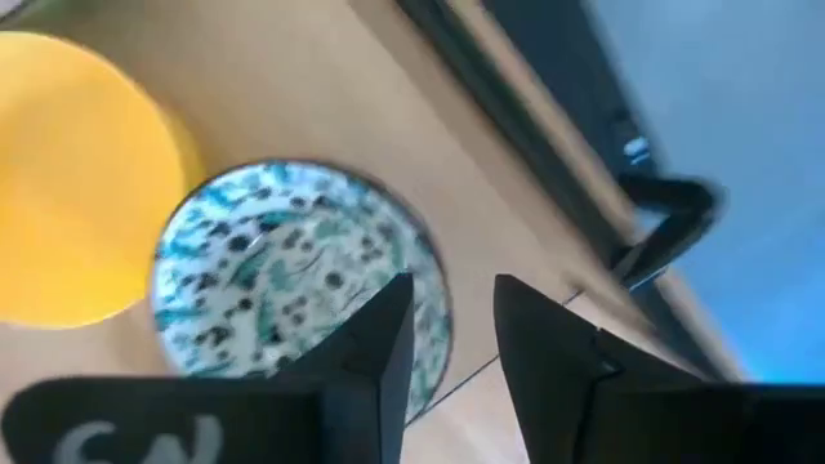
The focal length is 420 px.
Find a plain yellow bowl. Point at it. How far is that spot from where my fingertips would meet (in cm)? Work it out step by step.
Where the fingertips would meet: pixel (450, 301), depth: about 10.9 cm
Plain yellow bowl: pixel (98, 175), depth: about 21.3 cm
Forward = object depth - fingertip depth = 21.3 - 10.9 = 10.4 cm
Right of the fingertips: about -17.1 cm
Down from the fingertips: about -4.7 cm
Straight-line distance = sqrt(forward^2 + right^2 + down^2) = sqrt(10.4^2 + (-17.1)^2 + (-4.7)^2) = 20.6 cm
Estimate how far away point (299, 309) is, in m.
0.22
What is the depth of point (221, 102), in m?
0.21
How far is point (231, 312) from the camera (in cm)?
21.5
